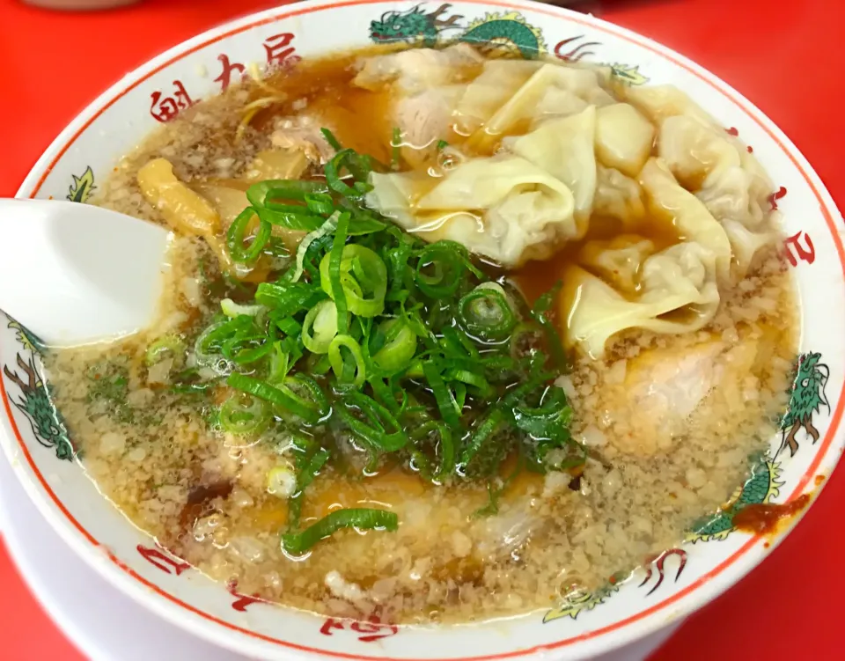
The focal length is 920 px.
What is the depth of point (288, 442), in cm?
19.3
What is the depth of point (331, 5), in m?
0.248
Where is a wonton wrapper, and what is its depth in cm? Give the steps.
Location: (483, 208)
Edges: (367, 195), (573, 218)
Size in the image = √((573 − 367)² + (218 − 195)²) = 207 px
True size ≈ 5.1 cm
Distance from the camera = focal length × true size / size in the image = 920 × 5.1 / 207 = 22.7 cm
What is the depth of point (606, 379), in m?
0.205
